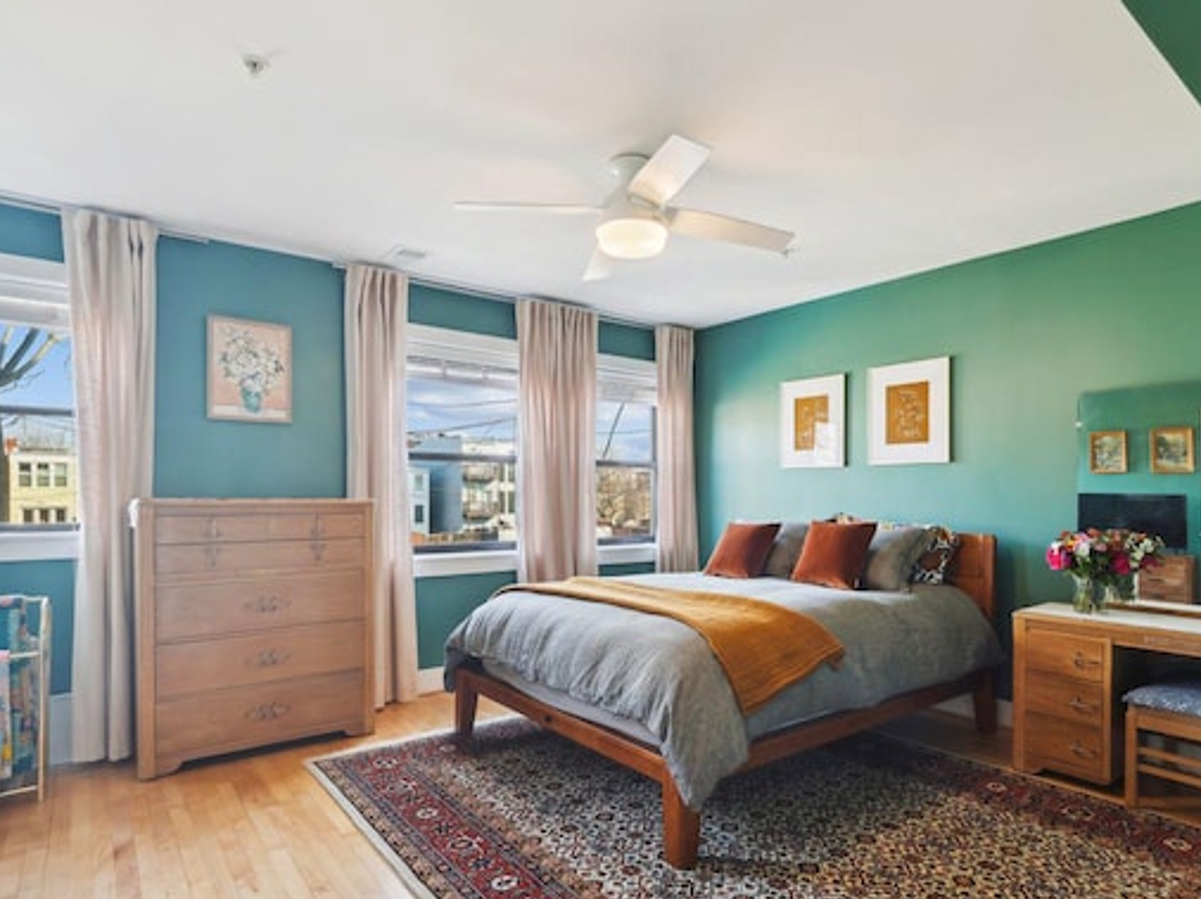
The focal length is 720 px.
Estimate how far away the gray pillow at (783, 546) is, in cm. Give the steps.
Edges: (796, 521), (777, 578)
True size ≈ 35.4 cm
Size in the image = √((796 − 777)² + (578 − 521)²) = 60 px
Distance = focal length × true size ÷ size in the image = 720 × 35.4 ÷ 60 = 424.8 cm
